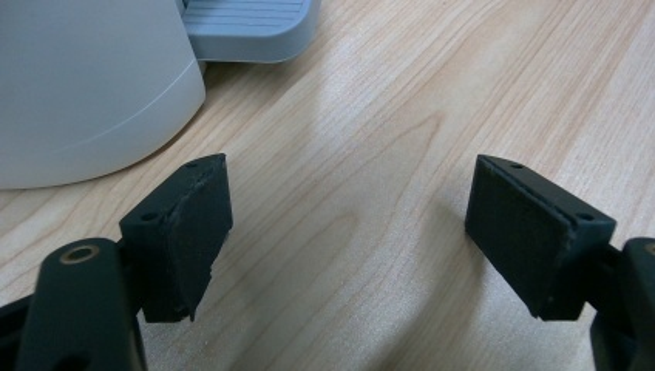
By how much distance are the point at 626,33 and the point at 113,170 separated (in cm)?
20.7

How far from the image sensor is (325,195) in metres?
0.11

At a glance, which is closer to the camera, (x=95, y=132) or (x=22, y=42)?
(x=22, y=42)

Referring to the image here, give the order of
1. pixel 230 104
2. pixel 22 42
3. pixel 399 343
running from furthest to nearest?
1. pixel 230 104
2. pixel 399 343
3. pixel 22 42

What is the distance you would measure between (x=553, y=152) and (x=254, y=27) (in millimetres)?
108

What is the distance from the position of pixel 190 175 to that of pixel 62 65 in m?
0.04

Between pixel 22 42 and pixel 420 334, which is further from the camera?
pixel 420 334

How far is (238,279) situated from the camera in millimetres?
97

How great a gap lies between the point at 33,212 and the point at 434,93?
0.14m

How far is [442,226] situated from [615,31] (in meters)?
0.12

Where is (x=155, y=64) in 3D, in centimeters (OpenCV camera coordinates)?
(-4.6, -3.3, 9.0)

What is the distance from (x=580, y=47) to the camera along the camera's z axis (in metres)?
0.14

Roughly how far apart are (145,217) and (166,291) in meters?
0.01

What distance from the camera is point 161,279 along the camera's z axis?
0.213 ft

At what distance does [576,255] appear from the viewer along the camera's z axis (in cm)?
6.3

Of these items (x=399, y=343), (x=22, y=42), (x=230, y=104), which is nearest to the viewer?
(x=22, y=42)

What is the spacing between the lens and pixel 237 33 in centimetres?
9.6

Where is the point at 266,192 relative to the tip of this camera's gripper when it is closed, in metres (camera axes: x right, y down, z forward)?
(-0.024, 0.007, 0.001)

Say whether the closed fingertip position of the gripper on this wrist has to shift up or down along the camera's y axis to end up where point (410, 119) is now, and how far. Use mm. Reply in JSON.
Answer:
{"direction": "up", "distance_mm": 19}

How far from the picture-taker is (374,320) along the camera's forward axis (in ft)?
0.30

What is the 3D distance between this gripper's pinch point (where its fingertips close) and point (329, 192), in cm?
0.8

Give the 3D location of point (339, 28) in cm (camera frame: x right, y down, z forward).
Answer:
(0.5, -6.6, 14.0)

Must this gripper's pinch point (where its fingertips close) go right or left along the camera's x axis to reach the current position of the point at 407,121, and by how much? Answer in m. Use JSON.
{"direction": "right", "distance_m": 0.024}

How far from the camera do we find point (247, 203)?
4.20 inches

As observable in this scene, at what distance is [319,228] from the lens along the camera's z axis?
0.340 ft

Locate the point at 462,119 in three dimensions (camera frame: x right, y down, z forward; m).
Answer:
(0.049, -0.024, 0.122)
